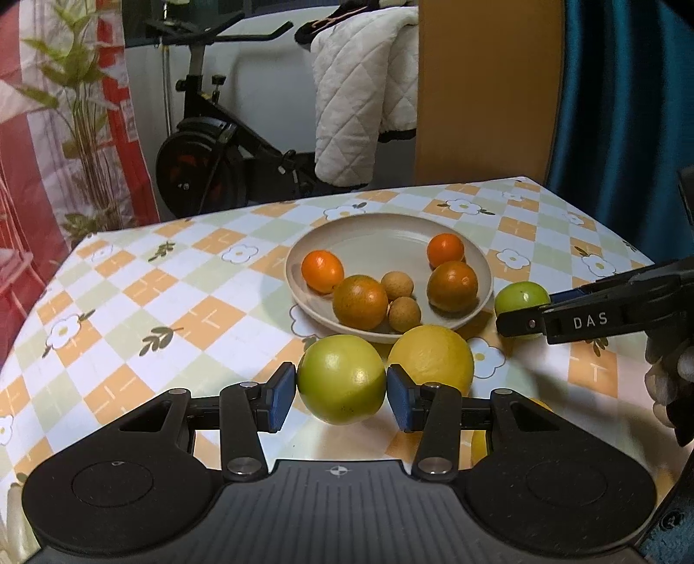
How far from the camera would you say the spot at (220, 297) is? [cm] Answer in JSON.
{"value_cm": 31.1}
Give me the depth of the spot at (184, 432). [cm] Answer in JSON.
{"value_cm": 7.4}
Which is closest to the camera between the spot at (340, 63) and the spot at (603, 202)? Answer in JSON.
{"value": "spot at (603, 202)"}
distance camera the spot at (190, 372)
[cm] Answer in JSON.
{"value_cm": 23.9}
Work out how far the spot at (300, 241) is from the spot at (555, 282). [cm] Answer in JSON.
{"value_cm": 28.9}
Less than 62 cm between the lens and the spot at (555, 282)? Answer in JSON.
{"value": true}
